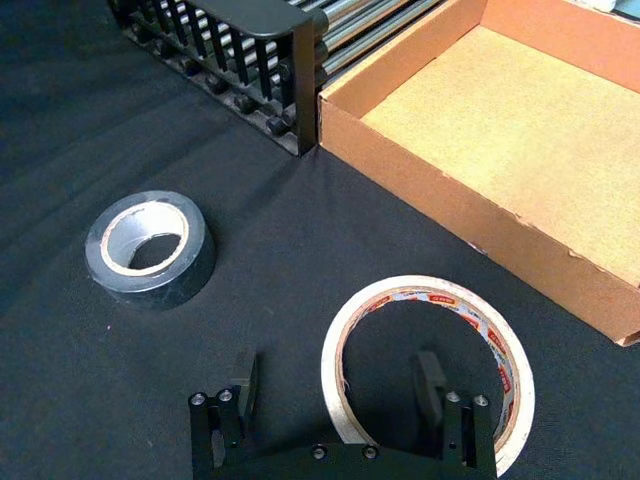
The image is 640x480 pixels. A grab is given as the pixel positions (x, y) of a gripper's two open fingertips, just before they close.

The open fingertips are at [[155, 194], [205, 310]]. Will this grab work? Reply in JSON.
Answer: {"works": true}

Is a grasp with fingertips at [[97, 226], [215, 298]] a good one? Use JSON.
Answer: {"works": true}

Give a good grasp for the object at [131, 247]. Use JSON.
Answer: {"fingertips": [[85, 302], [223, 215]]}

